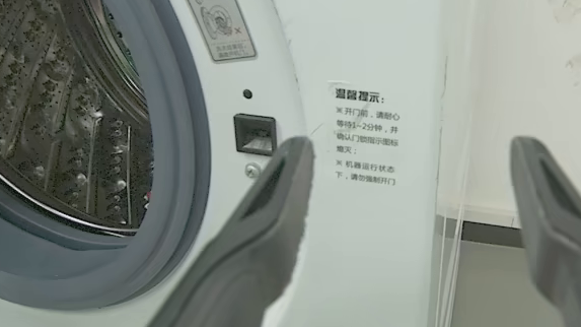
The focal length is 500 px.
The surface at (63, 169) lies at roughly 69 centimetres from the camera.
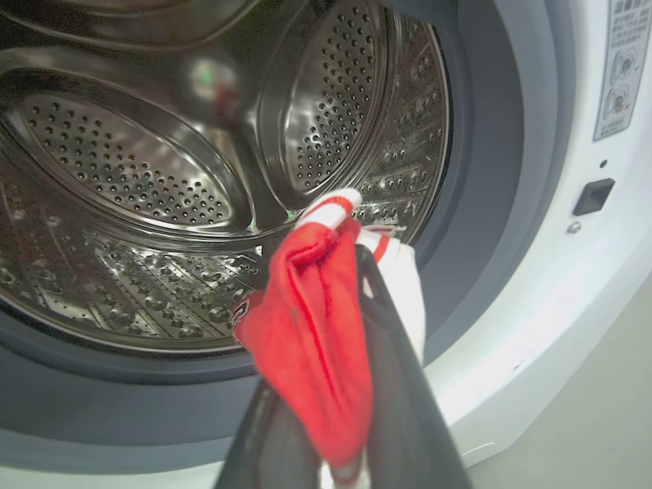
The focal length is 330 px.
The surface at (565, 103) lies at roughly 14 centimetres from the camera.
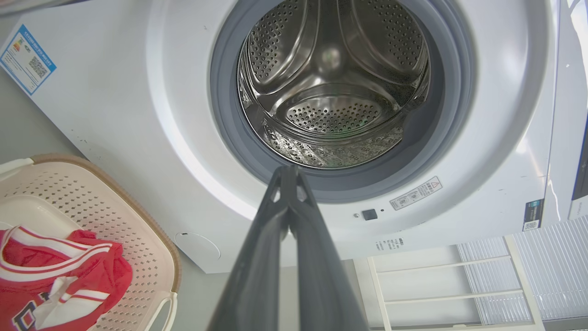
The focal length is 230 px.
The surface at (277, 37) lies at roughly 62 centimetres from the camera.
